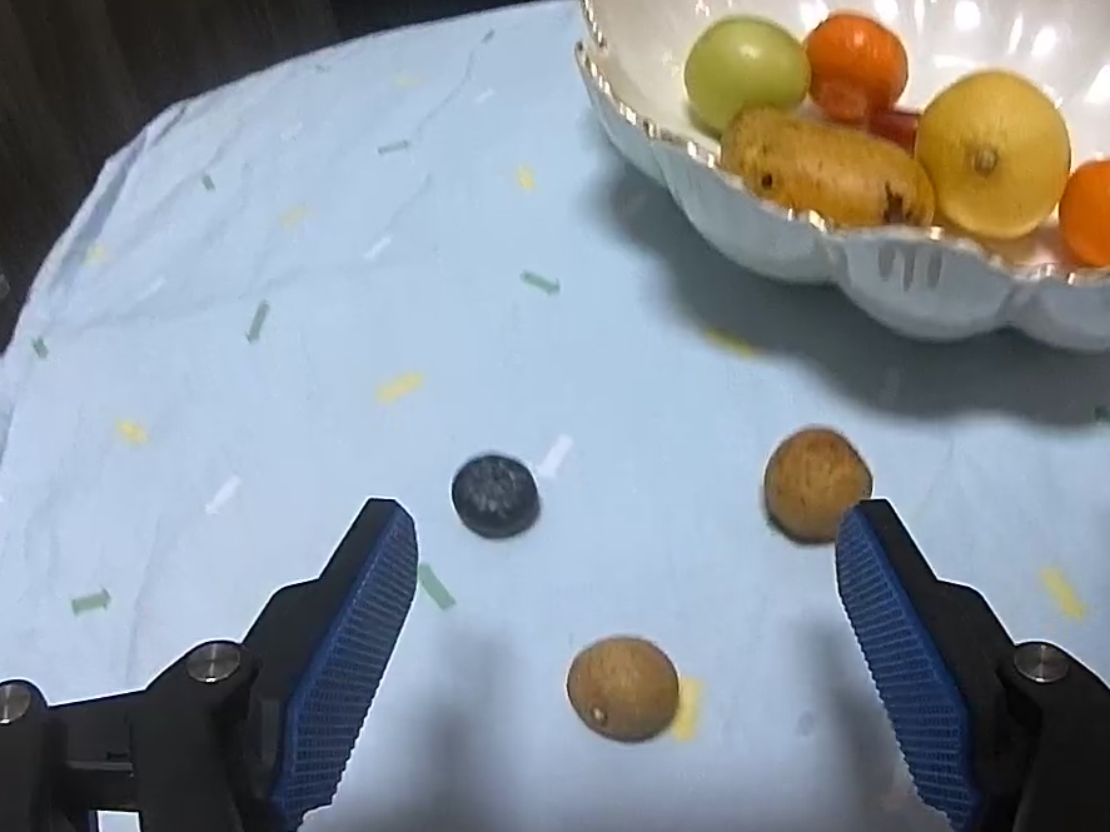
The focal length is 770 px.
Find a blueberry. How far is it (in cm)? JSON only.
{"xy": [494, 496], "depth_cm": 18.1}
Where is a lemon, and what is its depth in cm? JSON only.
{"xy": [992, 154], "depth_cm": 19.9}
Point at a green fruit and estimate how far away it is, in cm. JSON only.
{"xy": [745, 76], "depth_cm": 26.2}
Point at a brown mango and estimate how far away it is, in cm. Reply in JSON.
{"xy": [824, 183], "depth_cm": 21.7}
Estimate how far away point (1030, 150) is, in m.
0.201
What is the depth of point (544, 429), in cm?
20.7
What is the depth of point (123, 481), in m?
0.194
